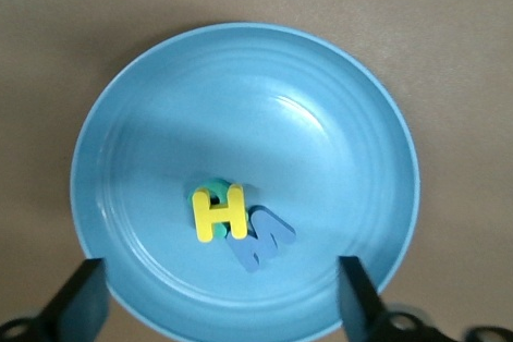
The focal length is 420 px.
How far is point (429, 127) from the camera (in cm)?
25.9
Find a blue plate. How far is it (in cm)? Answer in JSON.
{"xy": [256, 105], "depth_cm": 24.8}
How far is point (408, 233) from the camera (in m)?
0.242
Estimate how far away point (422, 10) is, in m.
0.247
